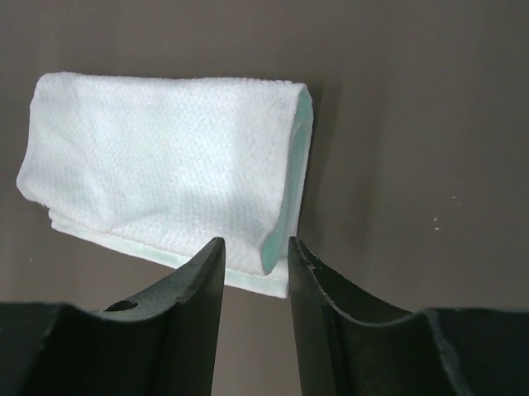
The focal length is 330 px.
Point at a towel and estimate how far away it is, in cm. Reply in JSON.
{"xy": [147, 168], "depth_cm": 23.9}
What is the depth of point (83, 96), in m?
0.26
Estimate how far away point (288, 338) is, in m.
0.21
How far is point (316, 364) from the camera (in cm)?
7.7
